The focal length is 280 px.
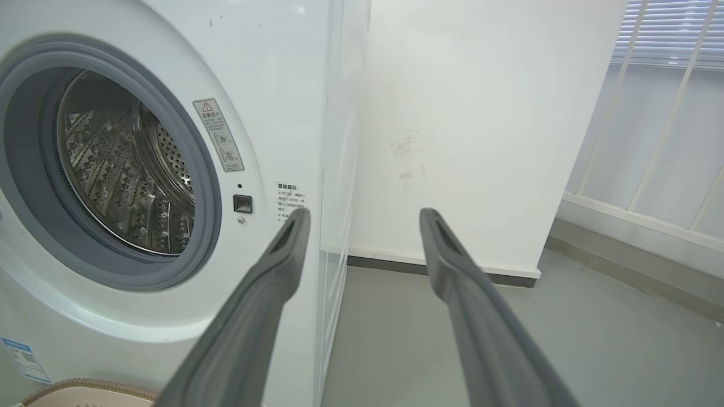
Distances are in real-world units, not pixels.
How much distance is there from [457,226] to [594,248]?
2.594 feet

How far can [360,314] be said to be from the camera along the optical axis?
843mm

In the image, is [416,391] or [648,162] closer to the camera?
[416,391]

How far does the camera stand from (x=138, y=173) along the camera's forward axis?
0.673m

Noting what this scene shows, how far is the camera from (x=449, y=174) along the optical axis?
918 millimetres

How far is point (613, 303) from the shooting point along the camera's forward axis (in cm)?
97.1

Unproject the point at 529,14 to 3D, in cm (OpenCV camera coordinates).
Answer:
(45.4, -50.4, 73.7)

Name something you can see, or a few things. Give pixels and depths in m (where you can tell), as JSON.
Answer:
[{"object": "dark skirting", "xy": [513, 280], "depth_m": 1.024}, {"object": "blinded window", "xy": [667, 85]}]

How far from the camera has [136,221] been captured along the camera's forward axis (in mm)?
639

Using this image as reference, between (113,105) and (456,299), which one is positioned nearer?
(456,299)

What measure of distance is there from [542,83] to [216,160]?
2.911ft

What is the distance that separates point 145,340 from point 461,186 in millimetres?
880

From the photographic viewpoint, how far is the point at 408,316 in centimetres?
84.7

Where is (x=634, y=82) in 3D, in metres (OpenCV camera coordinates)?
(1.159, -0.502, 1.134)

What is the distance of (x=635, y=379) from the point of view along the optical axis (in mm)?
686

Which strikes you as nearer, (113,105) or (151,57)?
(151,57)

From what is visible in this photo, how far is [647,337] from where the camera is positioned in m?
0.823

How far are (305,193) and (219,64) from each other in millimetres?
150
